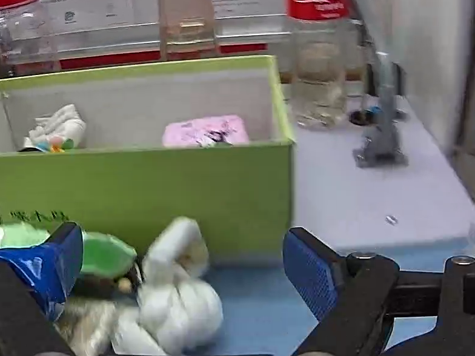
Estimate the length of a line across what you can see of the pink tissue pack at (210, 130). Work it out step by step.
Physical span ≈ 7.3 cm
Edge pixels: (164, 133), (245, 129)
Apparent span = √((245 − 164)² + (133 − 129)²) = 81 px
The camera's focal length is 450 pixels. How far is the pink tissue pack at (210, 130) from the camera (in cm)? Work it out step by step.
Depth = focal length × physical span ÷ apparent span = 450 × 7.3 ÷ 81 = 40.6 cm
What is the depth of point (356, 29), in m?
0.40
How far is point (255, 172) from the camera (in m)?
0.27
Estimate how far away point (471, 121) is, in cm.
54.8
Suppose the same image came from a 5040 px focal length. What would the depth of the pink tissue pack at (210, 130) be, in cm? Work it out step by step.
Depth = focal length × physical span ÷ apparent span = 5040 × 7.3 ÷ 81 = 454.2 cm
